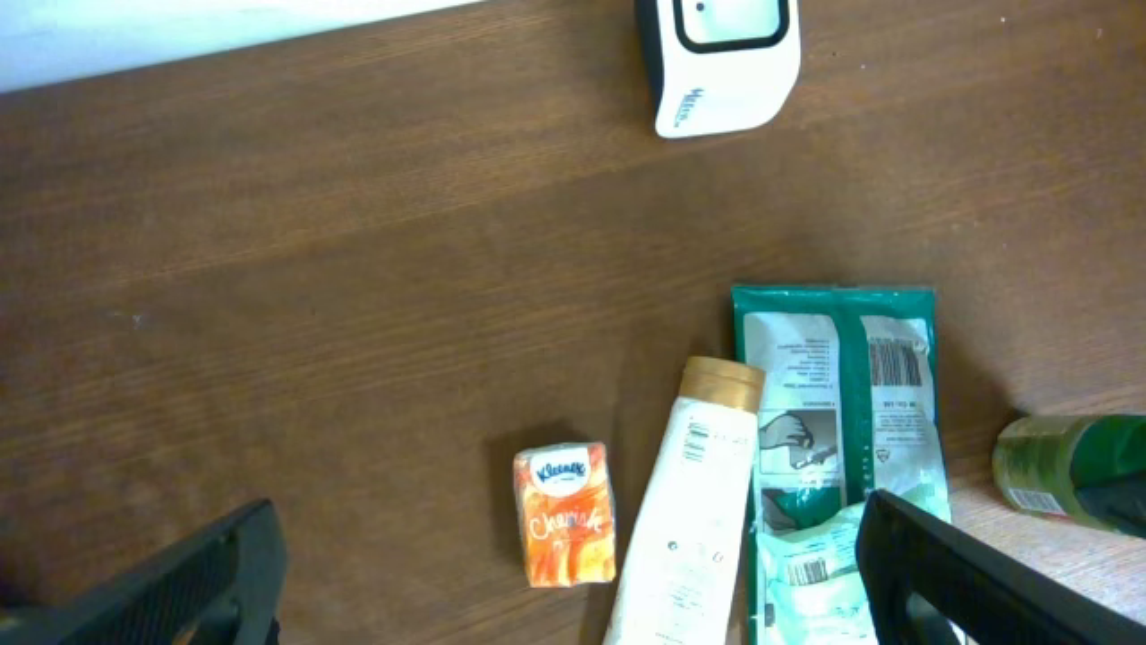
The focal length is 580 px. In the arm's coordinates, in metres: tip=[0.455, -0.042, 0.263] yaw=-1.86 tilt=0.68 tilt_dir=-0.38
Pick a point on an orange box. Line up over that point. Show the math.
Orange box: pixel (563, 490)
Going straight down, the gripper lands at: (539, 474)
Error right in the picture ≈ 0.013 m
Error up in the picture ≈ -0.009 m
Picture right, in the arm's axes = (cos(yaw), sin(yaw)) = (cos(-1.86), sin(-1.86)) = (-0.285, -0.958)
Picture up, in the arm's axes = (-sin(yaw), cos(yaw)) = (0.958, -0.285)
Move = error right × picture right + error up × picture up = 0.013 × (-0.285, -0.958) + (-0.009) × (0.958, -0.285) = (-0.012, -0.010) m
Goal = tip + move = (0.455, -0.042) + (-0.012, -0.010) = (0.443, -0.052) m
Length of the move = √((-0.012)² + (-0.010)²) = 0.016 m
Lined up to begin with (within 0.02 m)? 0.016 < 0.02, so yes
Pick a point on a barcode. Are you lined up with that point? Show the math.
Barcode: pixel (889, 352)
Going straight down, the gripper lands at: (539, 474)
Error right in the picture ≈ 0.225 m
Error up in the picture ≈ 0.078 m
Picture right, in the arm's axes = (cos(yaw), sin(yaw)) = (cos(-1.86), sin(-1.86)) = (-0.285, -0.958)
Picture up, in the arm's axes = (-sin(yaw), cos(yaw)) = (0.958, -0.285)
Move = error right × picture right + error up × picture up = 0.225 × (-0.285, -0.958) + 0.078 × (0.958, -0.285) = (0.011, -0.238) m
Goal = tip + move = (0.455, -0.042) + (0.011, -0.238) = (0.466, -0.280) m
Length of the move = √(0.011² + (-0.238)²) = 0.238 m
Lined up (within 0.02 m)? 0.238 ≥ 0.02, so no
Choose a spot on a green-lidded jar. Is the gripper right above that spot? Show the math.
Green-lidded jar: pixel (1068, 459)
Going straight down, the gripper lands at: (539, 474)
Error right in the picture ≈ 0.294 m
Error up in the picture ≈ 0.011 m
Picture right, in the arm's axes = (cos(yaw), sin(yaw)) = (cos(-1.86), sin(-1.86)) = (-0.285, -0.958)
Picture up, in the arm's axes = (-sin(yaw), cos(yaw)) = (0.958, -0.285)
Move = error right × picture right + error up × picture up = 0.294 × (-0.285, -0.958) + 0.011 × (0.958, -0.285) = (-0.073, -0.285) m
Goal = tip + move = (0.455, -0.042) + (-0.073, -0.285) = (0.382, -0.327) m
Length of the move = √((-0.073)² + (-0.285)²) = 0.294 m
Lined up (within 0.02 m)? 0.294 ≥ 0.02, so no
